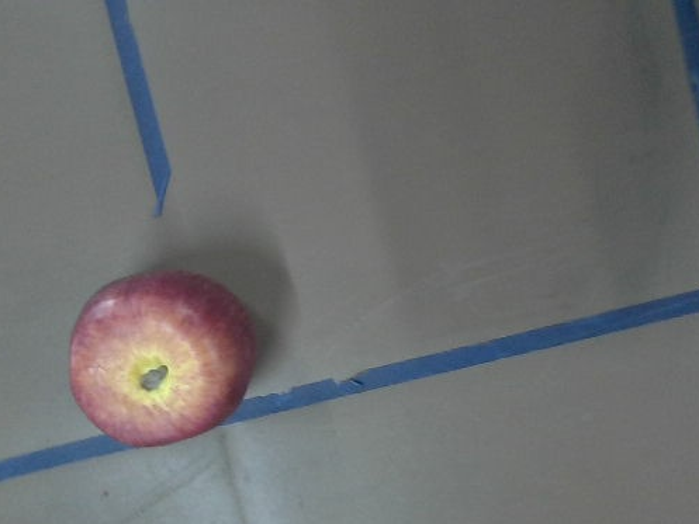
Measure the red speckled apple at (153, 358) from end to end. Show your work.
Real span: about 7.2 cm
Edges: (71, 358), (253, 358)
Apparent span = 253 - 71 = 182 px
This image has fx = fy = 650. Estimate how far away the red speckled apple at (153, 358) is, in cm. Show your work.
Depth = focal length * real span / apparent span = 650 * 7.2 / 182 = 25.7 cm
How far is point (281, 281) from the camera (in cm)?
30.5
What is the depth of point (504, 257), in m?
0.296
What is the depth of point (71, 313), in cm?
31.4
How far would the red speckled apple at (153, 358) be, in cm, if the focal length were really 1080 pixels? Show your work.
Depth = focal length * real span / apparent span = 1080 * 7.2 / 182 = 42.7 cm
